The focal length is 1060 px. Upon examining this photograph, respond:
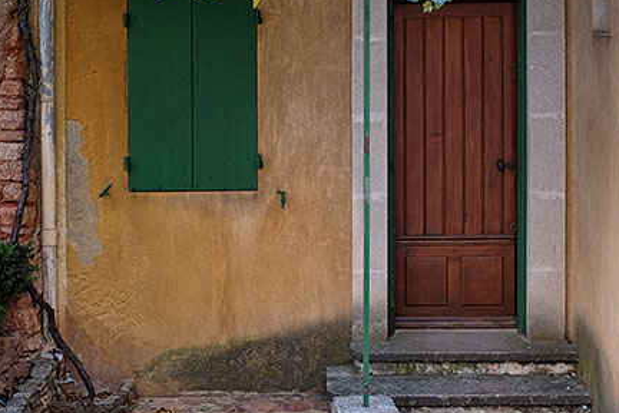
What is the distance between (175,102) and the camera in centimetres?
653

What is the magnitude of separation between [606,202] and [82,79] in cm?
321

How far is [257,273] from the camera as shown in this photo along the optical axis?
664 centimetres

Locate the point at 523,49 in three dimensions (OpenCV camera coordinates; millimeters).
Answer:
(1338, -983, 6674)

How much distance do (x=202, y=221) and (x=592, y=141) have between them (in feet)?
7.82

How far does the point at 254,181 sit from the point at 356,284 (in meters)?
0.90

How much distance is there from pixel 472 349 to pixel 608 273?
997 millimetres

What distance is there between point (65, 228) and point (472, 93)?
8.93ft

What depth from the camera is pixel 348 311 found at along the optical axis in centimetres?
664

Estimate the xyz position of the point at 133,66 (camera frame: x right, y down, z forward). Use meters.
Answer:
(-1.09, -0.87, 6.50)

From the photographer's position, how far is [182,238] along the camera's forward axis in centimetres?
661

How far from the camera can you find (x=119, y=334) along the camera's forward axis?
665cm

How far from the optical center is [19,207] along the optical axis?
6.45m

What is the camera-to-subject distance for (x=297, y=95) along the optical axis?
6.59 metres

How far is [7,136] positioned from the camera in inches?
257

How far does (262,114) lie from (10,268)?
1.80 m

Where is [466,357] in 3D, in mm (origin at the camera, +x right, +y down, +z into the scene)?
(931, 899, 6372)

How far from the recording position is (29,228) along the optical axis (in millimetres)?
6548
